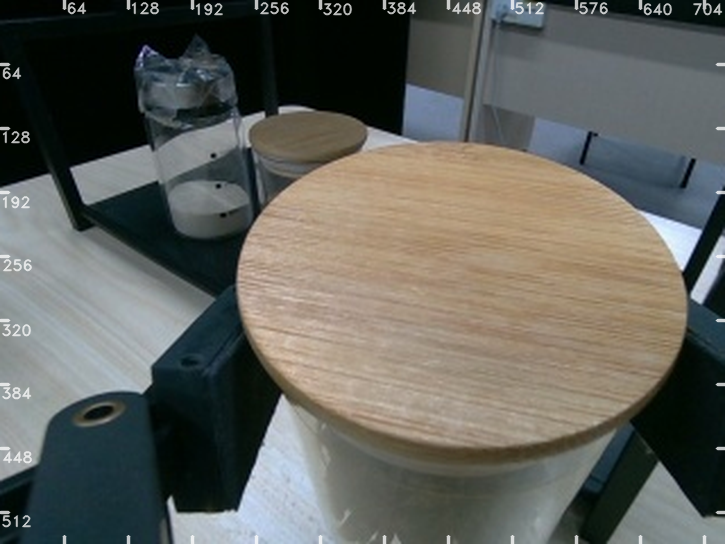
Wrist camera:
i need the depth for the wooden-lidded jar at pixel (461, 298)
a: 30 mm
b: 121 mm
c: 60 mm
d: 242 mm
c
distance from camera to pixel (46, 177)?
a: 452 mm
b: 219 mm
a
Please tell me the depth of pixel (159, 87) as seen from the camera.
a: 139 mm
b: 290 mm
b
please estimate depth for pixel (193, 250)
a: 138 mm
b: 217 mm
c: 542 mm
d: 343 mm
d
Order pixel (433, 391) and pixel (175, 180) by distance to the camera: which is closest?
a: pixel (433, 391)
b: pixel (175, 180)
a
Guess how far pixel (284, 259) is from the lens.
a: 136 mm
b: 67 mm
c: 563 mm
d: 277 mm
b
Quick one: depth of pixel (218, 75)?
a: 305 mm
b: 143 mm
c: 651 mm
a
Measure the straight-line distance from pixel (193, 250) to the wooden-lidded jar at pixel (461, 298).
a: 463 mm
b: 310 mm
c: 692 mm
b
